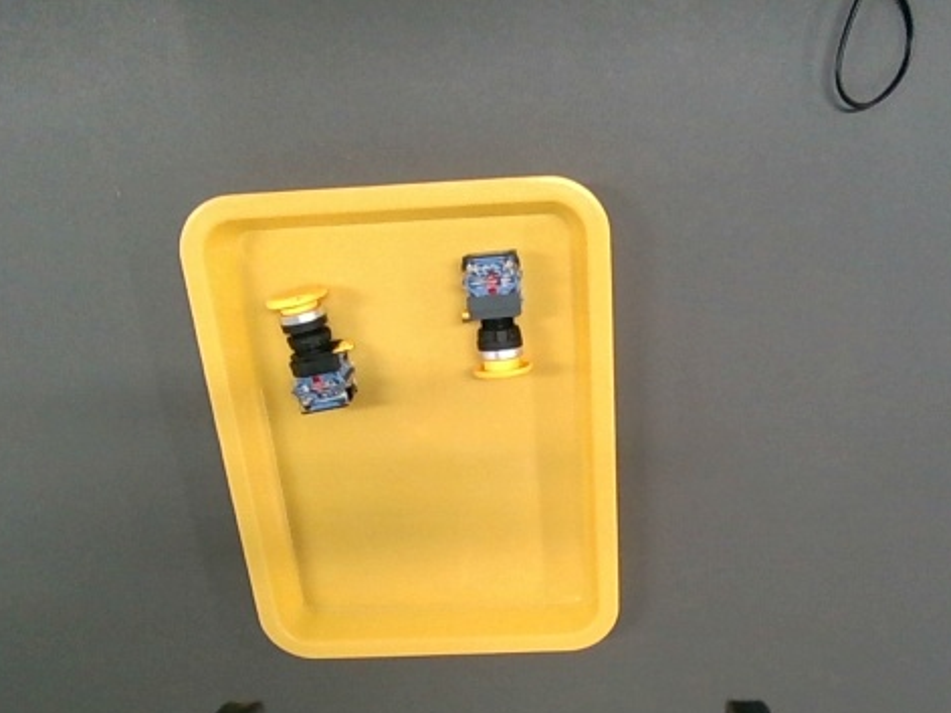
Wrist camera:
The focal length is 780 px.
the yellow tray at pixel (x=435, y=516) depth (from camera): 58 cm
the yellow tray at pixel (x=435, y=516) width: 27 cm
